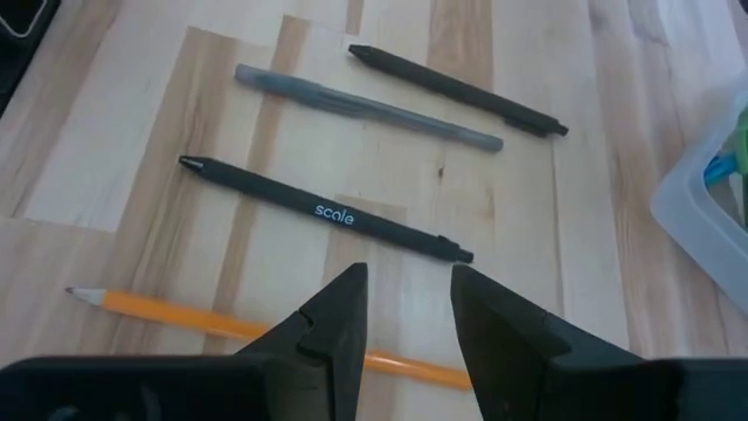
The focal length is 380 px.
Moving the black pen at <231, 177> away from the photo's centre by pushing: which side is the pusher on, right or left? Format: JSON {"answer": "right"}
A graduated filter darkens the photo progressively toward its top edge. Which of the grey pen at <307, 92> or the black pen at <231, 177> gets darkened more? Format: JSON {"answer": "the grey pen"}
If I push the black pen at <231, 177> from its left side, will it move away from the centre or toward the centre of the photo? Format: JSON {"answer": "toward the centre"}
